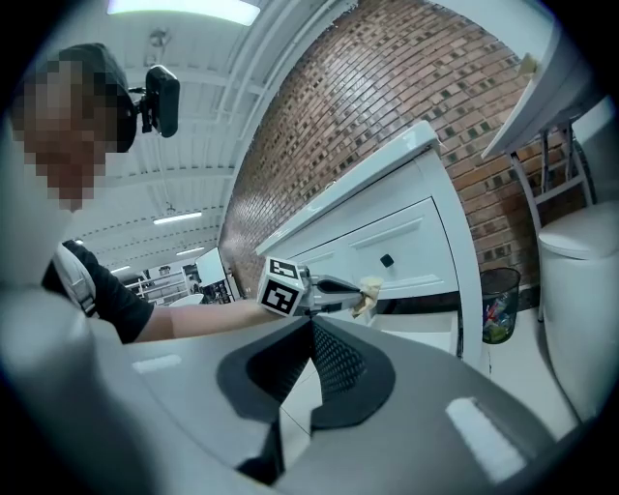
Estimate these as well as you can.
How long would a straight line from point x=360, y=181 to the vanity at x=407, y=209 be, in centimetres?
Roughly 13.4 centimetres.
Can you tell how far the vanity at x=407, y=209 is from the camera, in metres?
That's 0.303 metres.
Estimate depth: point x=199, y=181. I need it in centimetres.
252.4 centimetres.
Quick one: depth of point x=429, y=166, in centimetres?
Maybe 24.1 centimetres.
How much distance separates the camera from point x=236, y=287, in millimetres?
4078 millimetres.
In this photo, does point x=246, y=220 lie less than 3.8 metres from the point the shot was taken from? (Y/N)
Y
